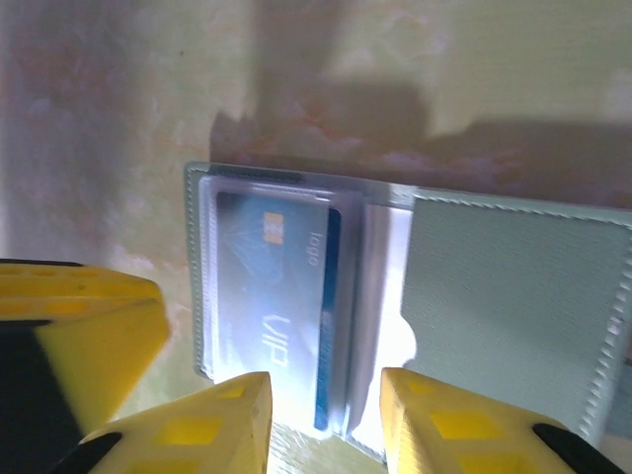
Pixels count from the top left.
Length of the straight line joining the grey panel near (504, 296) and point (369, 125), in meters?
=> 0.067 m.
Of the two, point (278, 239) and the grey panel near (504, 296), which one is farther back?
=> Point (278, 239).
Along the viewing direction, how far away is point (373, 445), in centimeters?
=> 14.9 cm.
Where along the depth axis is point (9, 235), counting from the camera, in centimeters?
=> 29.3 cm.
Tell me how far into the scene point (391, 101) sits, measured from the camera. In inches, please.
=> 4.8 in.
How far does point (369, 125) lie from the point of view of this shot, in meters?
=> 0.127 m.
